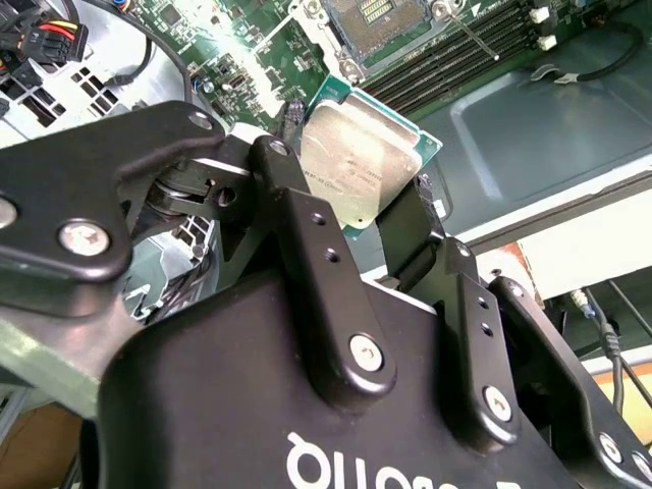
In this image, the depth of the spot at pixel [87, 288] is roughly 5.9 centimetres.
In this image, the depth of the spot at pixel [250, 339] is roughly 6.7 centimetres.
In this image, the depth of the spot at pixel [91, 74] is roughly 30.6 centimetres.
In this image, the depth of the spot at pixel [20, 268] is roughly 5.4 centimetres.
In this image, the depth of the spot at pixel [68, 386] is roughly 6.1 centimetres.
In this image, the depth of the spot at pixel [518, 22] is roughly 27.1 centimetres.
